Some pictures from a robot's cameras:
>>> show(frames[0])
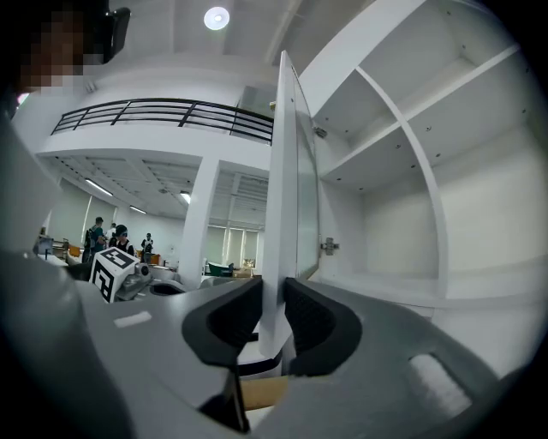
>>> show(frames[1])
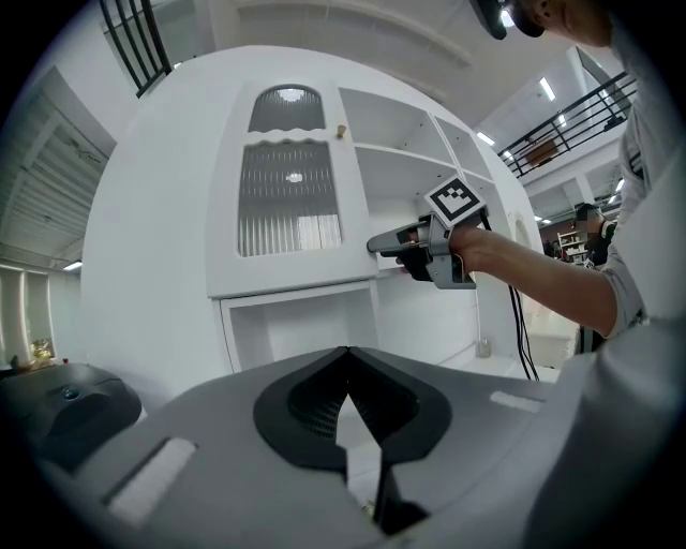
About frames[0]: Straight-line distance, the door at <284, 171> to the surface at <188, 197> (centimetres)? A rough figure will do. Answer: 310
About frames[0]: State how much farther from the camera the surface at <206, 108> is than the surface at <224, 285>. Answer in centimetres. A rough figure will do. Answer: 162
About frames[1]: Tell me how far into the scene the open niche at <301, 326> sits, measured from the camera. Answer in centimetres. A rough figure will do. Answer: 49
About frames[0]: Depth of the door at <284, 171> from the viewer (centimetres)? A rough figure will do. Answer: 12
